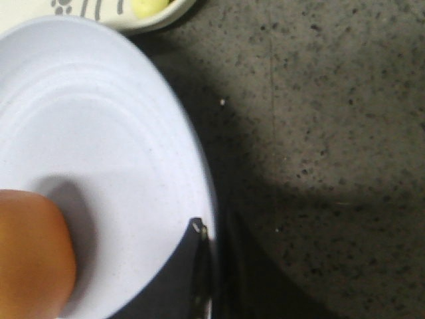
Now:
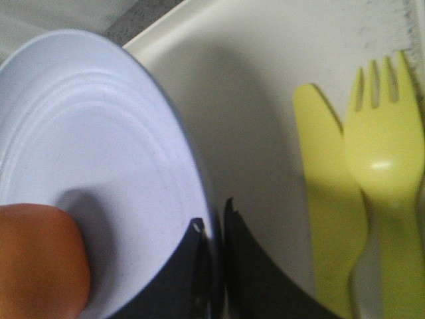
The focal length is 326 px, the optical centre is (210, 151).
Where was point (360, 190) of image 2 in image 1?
out of view
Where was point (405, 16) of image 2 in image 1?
out of view
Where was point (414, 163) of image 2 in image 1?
out of view
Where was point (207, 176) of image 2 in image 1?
moved
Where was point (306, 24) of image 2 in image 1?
out of view
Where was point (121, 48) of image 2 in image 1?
moved
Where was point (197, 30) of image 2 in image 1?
out of view
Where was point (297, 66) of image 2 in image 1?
out of view
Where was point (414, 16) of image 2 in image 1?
out of view
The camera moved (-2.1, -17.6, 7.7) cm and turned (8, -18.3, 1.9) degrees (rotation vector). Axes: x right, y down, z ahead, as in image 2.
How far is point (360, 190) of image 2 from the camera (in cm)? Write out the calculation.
In image 1: out of view, so can't triangulate
Depth: about 11.9 cm
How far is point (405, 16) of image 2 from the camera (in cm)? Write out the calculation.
In image 1: out of view, so can't triangulate
Depth: about 12.1 cm
